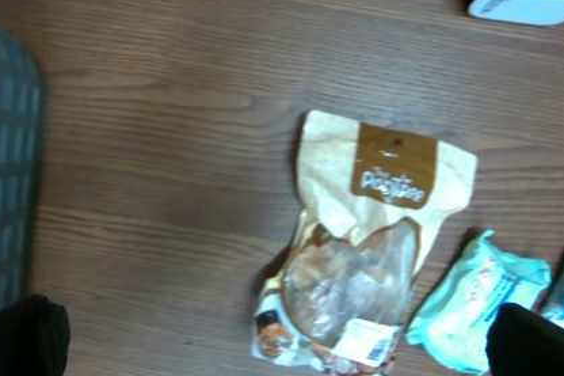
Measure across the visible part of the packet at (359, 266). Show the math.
Real size ≈ 21.1 cm
Edges: (331, 375), (394, 132)
Size in pixels = √((394 - 331)² + (375 - 132)²) = 251 px
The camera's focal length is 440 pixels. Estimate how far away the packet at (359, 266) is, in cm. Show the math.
Depth = focal length × real size / size in pixels = 440 × 21.1 / 251 = 37.0 cm
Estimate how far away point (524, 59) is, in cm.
39.6
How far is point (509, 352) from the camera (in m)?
0.088
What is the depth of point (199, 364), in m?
0.397
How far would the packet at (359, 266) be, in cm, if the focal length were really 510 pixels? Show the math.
Depth = focal length × real size / size in pixels = 510 × 21.1 / 251 = 42.9 cm
